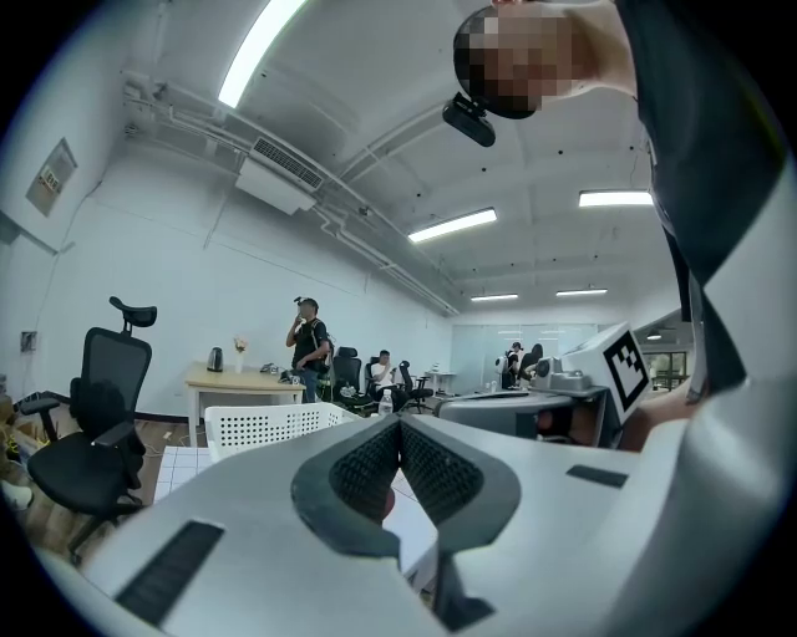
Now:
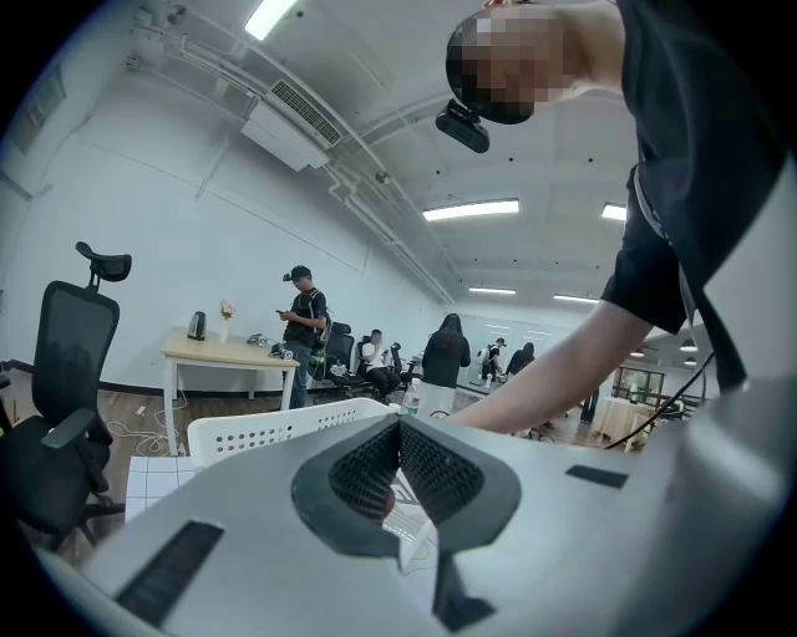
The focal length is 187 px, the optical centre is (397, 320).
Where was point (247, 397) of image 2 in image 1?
hidden
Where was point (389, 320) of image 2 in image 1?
[394, 339]
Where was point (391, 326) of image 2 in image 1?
[397, 345]
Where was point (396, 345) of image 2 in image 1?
[405, 363]
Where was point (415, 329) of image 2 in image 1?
[423, 345]
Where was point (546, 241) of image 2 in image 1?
[537, 241]
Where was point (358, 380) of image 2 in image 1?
[367, 399]
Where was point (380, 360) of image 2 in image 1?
[389, 378]
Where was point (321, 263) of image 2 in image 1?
[323, 293]
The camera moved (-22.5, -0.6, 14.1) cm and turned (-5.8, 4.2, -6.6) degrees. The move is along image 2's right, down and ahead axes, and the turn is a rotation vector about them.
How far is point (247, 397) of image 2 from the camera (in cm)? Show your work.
Same point in image 1: hidden, so can't triangulate
Depth by eye ≈ 195.9 cm
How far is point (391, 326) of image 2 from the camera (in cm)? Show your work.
Same point in image 1: (397, 345)
Lens distortion: small
Without the rotation = (397, 345) rotated by (5.8, -4.2, 6.6) degrees = (382, 325)
Parallax in x = 382 - 391 = -9 px, too small to triangulate
Depth by eye ≈ 437.3 cm
